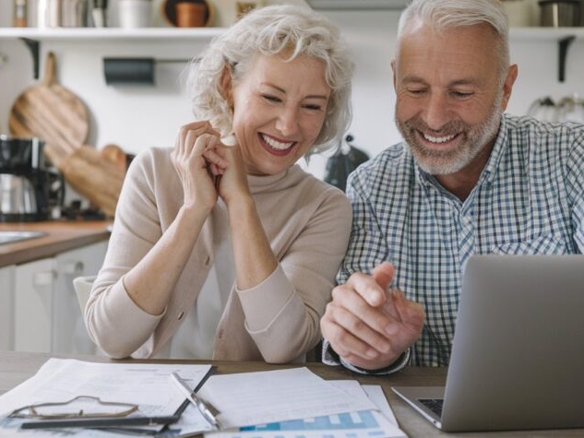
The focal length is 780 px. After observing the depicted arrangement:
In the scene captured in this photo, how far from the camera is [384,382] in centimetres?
109

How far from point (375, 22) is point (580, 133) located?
195cm

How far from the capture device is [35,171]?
318 centimetres

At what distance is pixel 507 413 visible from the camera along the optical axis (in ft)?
2.85

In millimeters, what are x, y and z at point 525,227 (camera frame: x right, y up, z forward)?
(464, -16, 1551)

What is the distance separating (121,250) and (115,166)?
213 cm

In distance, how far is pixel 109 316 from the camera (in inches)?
50.4

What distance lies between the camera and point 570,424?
89cm

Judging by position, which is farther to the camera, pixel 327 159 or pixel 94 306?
pixel 327 159

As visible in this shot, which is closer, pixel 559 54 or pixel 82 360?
pixel 82 360

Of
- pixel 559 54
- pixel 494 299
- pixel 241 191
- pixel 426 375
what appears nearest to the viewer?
pixel 494 299

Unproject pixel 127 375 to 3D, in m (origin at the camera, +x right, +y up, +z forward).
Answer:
(-0.22, -0.21, 1.06)

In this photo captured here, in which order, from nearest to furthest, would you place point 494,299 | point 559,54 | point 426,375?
point 494,299 → point 426,375 → point 559,54

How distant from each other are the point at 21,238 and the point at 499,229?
5.29 feet

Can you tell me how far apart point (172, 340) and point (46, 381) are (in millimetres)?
532

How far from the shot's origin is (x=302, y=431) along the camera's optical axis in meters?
0.84

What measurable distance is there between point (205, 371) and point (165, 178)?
534 millimetres

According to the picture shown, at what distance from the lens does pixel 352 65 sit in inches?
63.6

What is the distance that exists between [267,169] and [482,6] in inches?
21.2

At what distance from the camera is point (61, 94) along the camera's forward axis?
3508mm

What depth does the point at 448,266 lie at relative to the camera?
1.55m

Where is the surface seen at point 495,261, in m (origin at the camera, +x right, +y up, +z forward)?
(0.21, -0.04, 0.80)

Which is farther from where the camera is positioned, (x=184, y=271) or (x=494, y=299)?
(x=184, y=271)
